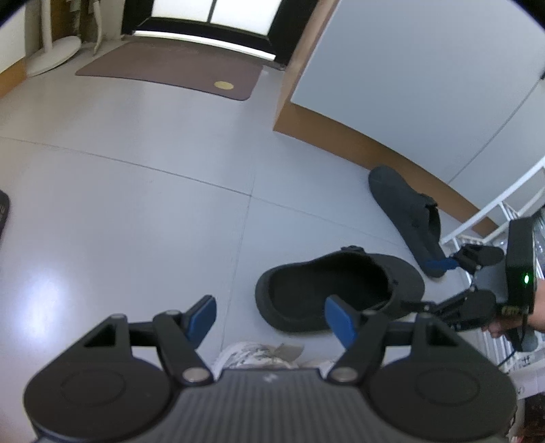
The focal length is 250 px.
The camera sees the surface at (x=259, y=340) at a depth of 28 cm.
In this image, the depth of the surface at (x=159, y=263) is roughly 29 cm.
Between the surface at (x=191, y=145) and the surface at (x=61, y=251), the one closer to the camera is the surface at (x=61, y=251).
